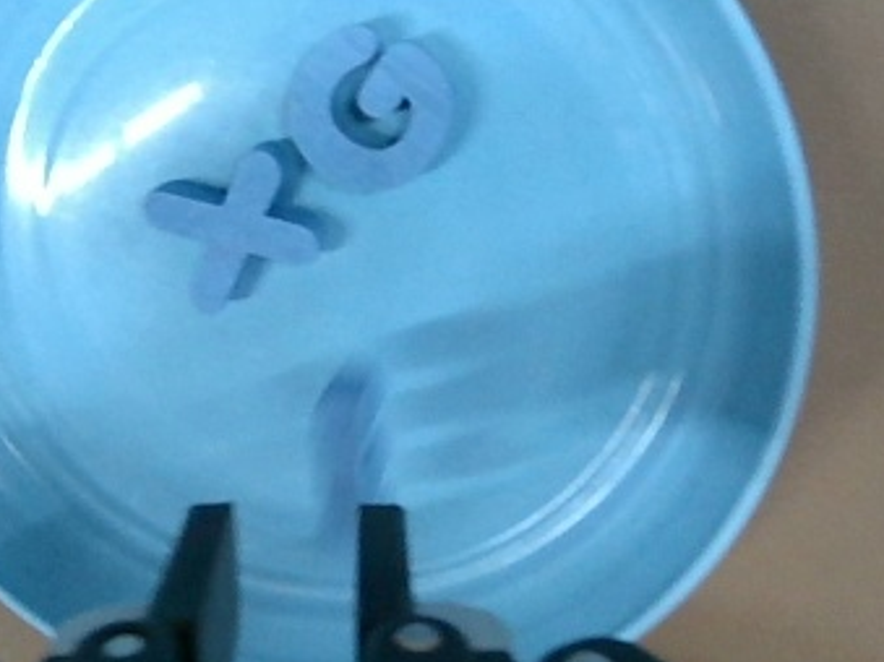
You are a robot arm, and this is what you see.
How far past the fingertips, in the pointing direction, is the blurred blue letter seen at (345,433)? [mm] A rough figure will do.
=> 54mm
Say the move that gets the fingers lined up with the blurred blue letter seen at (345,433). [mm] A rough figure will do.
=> right by 8mm / up by 1mm
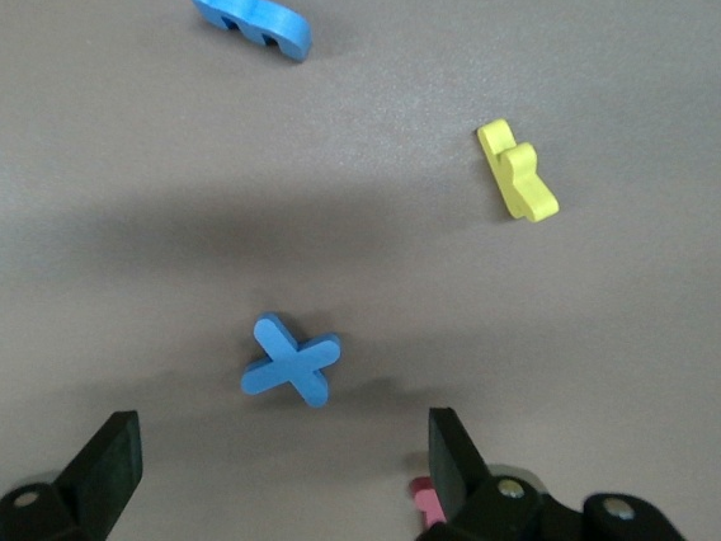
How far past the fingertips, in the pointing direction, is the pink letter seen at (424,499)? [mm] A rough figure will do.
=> 11mm
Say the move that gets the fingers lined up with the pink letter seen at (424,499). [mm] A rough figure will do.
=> right by 50mm / down by 38mm
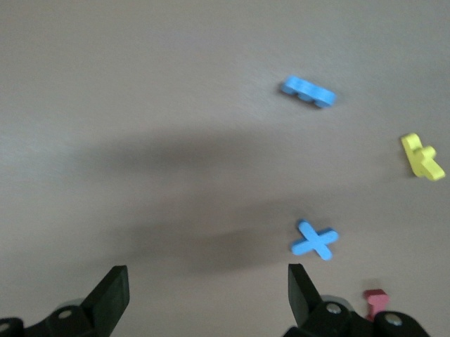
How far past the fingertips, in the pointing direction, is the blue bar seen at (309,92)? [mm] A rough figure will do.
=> 32mm
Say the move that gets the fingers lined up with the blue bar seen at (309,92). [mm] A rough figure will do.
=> right by 67mm / up by 109mm
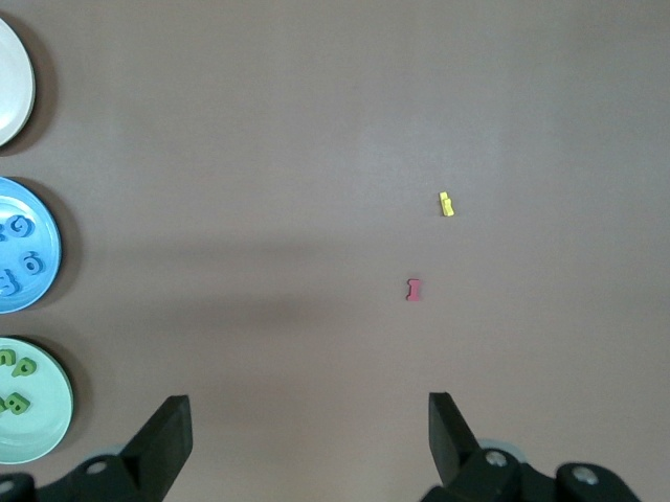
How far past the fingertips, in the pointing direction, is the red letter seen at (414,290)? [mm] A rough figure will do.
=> 422mm
